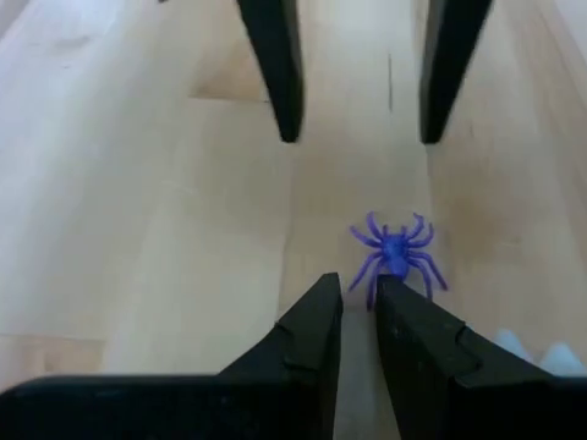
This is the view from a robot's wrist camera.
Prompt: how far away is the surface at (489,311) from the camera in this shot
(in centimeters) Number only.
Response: 10.5

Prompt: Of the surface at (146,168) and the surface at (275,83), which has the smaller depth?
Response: surface at (275,83)

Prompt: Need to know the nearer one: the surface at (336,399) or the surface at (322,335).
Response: surface at (322,335)

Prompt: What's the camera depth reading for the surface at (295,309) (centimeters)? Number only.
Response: 8.2

